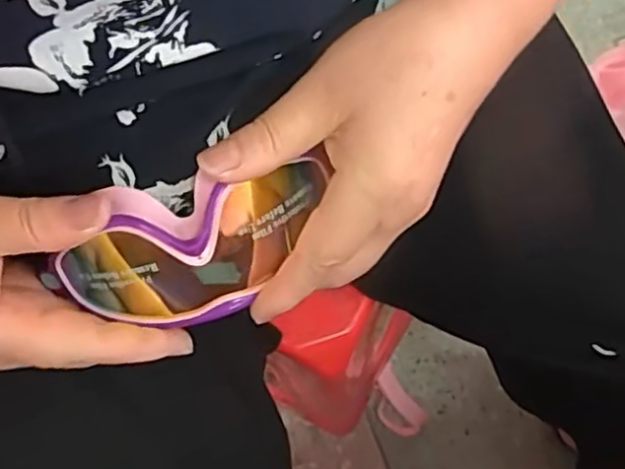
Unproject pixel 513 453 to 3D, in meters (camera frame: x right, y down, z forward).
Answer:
(0.270, 0.296, 0.897)

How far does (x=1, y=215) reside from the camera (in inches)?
10.08

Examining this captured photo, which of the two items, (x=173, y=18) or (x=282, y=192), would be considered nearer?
(x=173, y=18)

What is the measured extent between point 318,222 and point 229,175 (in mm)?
39

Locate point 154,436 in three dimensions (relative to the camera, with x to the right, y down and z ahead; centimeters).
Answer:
(-8.7, 11.2, 36.6)

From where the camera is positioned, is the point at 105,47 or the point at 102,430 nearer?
the point at 105,47

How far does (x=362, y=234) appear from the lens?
0.26 meters

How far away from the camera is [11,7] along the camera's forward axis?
0.20 meters

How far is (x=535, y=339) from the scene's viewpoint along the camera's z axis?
0.48 meters

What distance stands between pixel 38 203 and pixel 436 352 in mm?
743

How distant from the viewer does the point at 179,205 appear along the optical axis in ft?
0.95

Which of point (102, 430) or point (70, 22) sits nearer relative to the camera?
point (70, 22)

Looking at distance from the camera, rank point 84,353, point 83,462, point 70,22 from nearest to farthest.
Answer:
point 70,22, point 84,353, point 83,462

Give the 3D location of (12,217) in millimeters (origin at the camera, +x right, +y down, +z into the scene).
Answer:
(-115, -7, 256)

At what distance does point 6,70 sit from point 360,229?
0.451 ft

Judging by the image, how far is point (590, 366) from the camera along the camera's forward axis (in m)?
0.45

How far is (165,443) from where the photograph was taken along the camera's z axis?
0.36 m

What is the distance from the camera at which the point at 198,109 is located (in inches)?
10.79

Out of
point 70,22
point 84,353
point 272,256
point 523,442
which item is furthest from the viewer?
point 523,442

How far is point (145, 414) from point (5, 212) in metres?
0.16

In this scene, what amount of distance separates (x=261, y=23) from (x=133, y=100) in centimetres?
6.1

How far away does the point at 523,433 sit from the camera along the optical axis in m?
0.90

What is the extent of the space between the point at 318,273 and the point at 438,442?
0.71 metres
